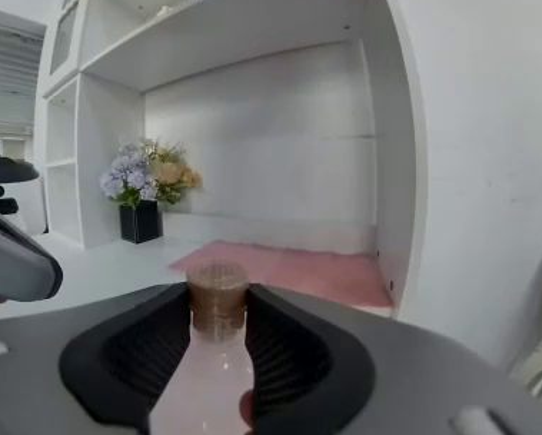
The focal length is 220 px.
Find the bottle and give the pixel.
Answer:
[206,394]

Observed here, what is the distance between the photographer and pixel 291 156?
512mm

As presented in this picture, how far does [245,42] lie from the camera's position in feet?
1.296

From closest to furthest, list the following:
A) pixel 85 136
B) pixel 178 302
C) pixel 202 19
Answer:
pixel 178 302, pixel 202 19, pixel 85 136

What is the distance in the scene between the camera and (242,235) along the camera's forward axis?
575mm

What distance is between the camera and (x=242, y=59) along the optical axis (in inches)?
18.33

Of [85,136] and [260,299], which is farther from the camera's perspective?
[85,136]

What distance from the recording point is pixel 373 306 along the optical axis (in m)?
0.312

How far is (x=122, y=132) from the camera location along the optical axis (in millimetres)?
525

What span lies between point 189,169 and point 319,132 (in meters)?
0.368

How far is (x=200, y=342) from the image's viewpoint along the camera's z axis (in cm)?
11.1

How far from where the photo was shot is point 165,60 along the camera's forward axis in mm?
406

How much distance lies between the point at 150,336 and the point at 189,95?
64.4 cm

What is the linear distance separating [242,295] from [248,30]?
1.634ft

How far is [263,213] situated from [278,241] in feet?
0.253

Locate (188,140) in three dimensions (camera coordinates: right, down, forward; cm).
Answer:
(-23.8, -22.2, 56.9)

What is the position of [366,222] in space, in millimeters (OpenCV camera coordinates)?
(216, 15, 487)

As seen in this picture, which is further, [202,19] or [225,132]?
[225,132]
